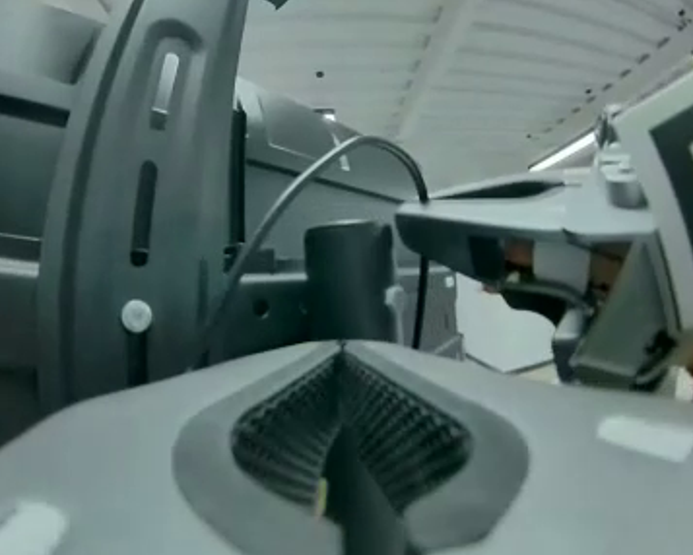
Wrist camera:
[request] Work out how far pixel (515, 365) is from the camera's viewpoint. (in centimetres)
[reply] It's roughly 356.5 cm from the lens.
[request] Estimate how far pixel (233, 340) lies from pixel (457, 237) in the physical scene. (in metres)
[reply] roughly 0.116 m
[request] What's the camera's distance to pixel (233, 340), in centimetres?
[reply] It's about 13.7 cm away.
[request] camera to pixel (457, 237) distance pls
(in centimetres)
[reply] 13.4 cm.
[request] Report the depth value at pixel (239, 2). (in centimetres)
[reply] The depth is 12.5 cm.
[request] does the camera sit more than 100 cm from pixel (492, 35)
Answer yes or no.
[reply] yes
